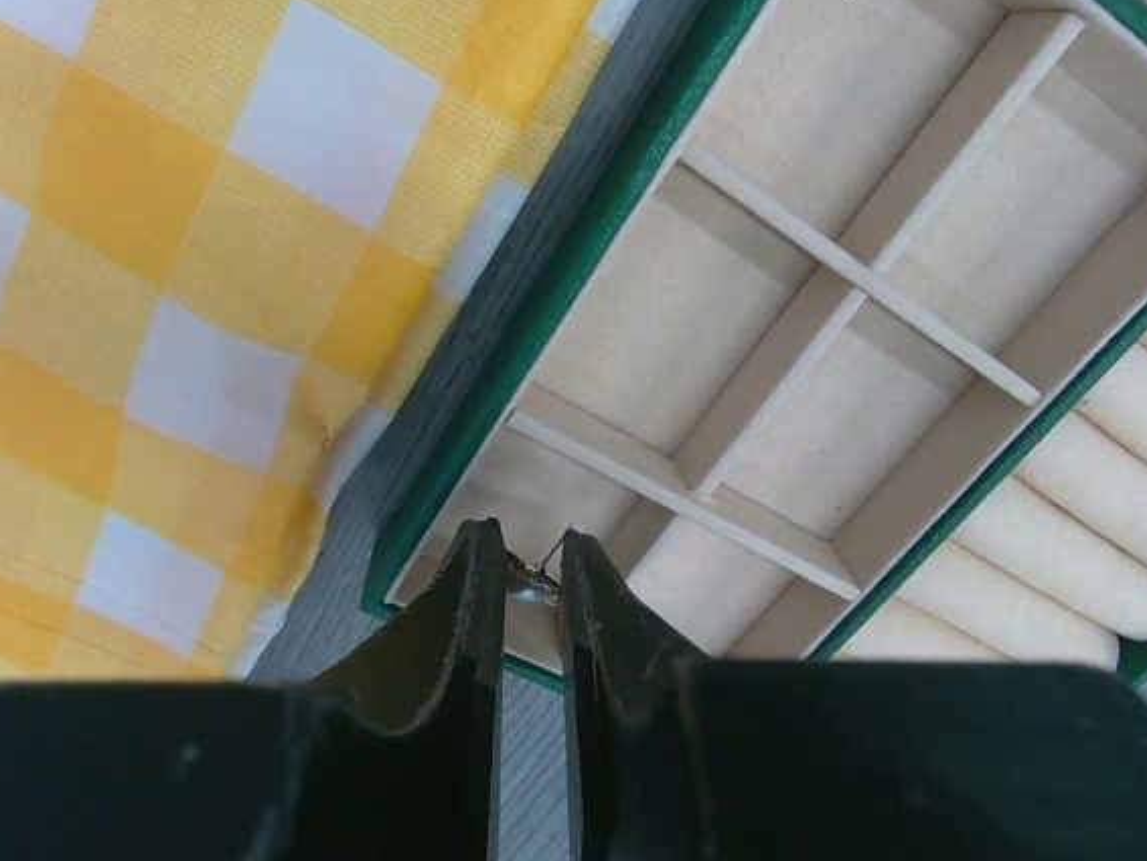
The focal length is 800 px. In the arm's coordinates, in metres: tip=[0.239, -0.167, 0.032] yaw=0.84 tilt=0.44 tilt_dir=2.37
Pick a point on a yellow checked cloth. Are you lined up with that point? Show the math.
Yellow checked cloth: pixel (146, 260)
Where the gripper would land: (532, 501)
Gap right in the image ≈ -0.063 m
Gap up in the image ≈ 0.052 m
Image right, in the arm's axes = (cos(yaw), sin(yaw)) = (cos(0.84), sin(0.84)) = (0.667, 0.745)
Image up, in the arm's axes = (-sin(yaw), cos(yaw)) = (-0.745, 0.667)
Move = gap right × image right + gap up × image up = -0.063 × (0.667, 0.745) + 0.052 × (-0.745, 0.667) = (-0.081, -0.012) m
Target = tip + move = (0.239, -0.167) + (-0.081, -0.012) = (0.158, -0.179) m
Length of the move = √((-0.081)² + (-0.012)²) = 0.082 m
Lined up (within 0.02 m)? 0.082 ≥ 0.02, so no
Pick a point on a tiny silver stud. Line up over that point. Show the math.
Tiny silver stud: pixel (533, 582)
Where the gripper would land: (532, 501)
Gap right in the image ≈ 0.000 m
Gap up in the image ≈ -0.018 m
Image right, in the arm's axes = (cos(yaw), sin(yaw)) = (cos(0.84), sin(0.84)) = (0.667, 0.745)
Image up, in the arm's axes = (-sin(yaw), cos(yaw)) = (-0.745, 0.667)
Move = gap right × image right + gap up × image up = 0.000 × (0.667, 0.745) + (-0.018) × (-0.745, 0.667) = (0.013, -0.012) m
Target = tip + move = (0.239, -0.167) + (0.013, -0.012) = (0.252, -0.179) m
Length of the move = √(0.013² + (-0.012)²) = 0.018 m
Lined up to begin with (within 0.02 m)? 0.018 < 0.02, so yes
